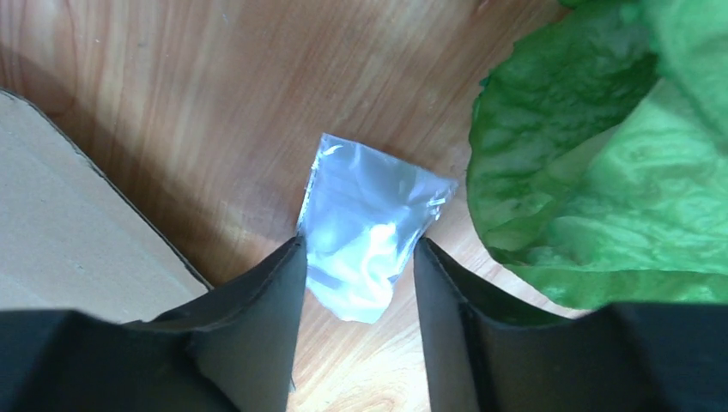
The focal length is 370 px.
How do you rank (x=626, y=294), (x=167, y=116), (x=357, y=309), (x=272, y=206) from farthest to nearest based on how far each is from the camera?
(x=357, y=309)
(x=272, y=206)
(x=167, y=116)
(x=626, y=294)

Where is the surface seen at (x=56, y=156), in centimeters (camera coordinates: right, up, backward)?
(-9.3, 1.4, -11.1)

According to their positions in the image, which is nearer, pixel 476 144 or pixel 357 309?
pixel 476 144

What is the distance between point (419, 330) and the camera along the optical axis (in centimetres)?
18.4

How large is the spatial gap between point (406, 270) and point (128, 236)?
0.359 feet

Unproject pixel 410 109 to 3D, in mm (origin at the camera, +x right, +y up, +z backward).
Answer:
(16, 30, -116)

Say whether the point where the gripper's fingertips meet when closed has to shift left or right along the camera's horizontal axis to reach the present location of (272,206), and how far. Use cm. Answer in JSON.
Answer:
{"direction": "left", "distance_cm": 2.7}

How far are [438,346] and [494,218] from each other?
38 mm

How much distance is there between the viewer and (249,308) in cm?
7.9

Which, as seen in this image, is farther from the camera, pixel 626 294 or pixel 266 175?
pixel 266 175

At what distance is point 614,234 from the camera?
64mm

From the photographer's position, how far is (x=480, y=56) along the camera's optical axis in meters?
0.11

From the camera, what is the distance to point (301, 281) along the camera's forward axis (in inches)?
5.26

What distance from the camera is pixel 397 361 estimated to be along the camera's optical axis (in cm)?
20.2

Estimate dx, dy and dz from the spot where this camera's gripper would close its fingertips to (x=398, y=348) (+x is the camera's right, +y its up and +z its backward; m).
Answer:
(0.026, -0.058, -0.045)

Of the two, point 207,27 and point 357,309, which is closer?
point 207,27

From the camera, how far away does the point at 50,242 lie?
0.14m

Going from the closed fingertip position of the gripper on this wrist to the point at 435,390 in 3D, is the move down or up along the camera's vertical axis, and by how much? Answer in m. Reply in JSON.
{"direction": "down", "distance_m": 0.034}

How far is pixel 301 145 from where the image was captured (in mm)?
123

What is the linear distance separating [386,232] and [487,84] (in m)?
0.06

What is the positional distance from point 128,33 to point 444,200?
0.365 feet

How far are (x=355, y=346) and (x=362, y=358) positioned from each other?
0.01 m

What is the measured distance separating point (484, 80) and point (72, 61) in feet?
0.39

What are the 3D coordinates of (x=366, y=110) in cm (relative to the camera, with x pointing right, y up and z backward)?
(0.2, 3.0, -11.6)

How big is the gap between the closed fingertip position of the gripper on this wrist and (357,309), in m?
0.03

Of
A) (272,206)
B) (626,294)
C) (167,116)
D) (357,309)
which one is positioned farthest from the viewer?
(357,309)

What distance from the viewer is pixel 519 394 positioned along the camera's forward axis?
5.5 cm
